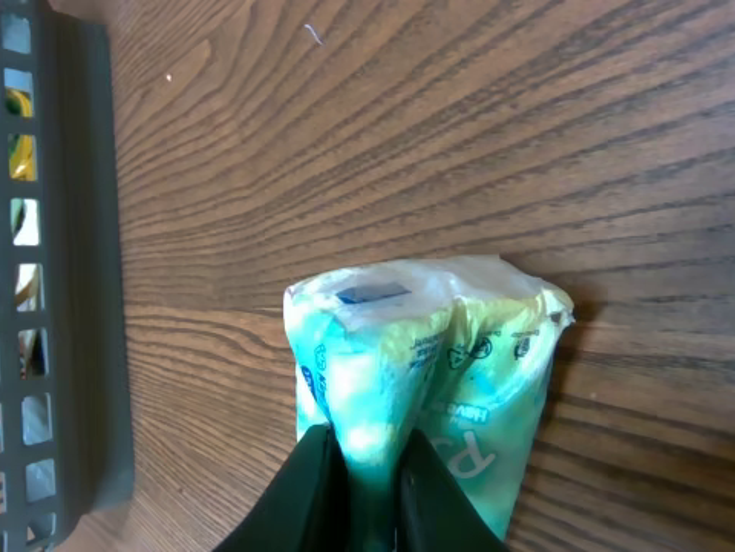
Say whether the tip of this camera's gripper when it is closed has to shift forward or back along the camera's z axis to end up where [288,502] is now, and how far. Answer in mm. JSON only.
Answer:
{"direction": "back", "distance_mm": 31}

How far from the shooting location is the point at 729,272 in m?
0.09

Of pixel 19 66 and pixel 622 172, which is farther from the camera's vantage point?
pixel 19 66

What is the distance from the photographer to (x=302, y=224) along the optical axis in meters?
0.17

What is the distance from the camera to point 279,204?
0.606ft

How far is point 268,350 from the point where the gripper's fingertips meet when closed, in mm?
105

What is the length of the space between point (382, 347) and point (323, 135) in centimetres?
10.6

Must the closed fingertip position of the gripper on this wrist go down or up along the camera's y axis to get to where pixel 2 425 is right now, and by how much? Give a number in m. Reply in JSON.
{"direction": "down", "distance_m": 0.044}

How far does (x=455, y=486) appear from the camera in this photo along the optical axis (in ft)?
0.23

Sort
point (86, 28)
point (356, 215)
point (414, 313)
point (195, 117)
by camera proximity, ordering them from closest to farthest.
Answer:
point (414, 313) → point (356, 215) → point (195, 117) → point (86, 28)

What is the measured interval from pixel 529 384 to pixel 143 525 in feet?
0.99

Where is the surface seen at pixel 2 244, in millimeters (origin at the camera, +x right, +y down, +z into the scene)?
(-195, -17, 262)

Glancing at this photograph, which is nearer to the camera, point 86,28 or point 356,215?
point 356,215

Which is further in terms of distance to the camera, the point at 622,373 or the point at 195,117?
the point at 195,117

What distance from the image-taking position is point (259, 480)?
0.20 m

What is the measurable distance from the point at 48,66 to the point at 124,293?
14.0 cm

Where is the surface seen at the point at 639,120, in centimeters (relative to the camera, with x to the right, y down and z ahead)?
(5.2, -3.0, 9.5)

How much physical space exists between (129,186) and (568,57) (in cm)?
27.1

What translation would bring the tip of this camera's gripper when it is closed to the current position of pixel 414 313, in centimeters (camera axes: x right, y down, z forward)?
(1.0, -2.7, -1.0)

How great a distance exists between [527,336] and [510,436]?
21 millimetres

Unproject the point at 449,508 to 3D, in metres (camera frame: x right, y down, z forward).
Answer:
(0.011, 0.030, 0.064)

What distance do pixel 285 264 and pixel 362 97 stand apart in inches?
2.60

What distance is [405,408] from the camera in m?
0.08

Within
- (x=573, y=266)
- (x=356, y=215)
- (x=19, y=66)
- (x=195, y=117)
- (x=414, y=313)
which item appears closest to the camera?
(x=414, y=313)

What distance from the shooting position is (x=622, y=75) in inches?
3.82

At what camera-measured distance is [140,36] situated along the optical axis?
285mm

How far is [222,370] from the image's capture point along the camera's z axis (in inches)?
8.73
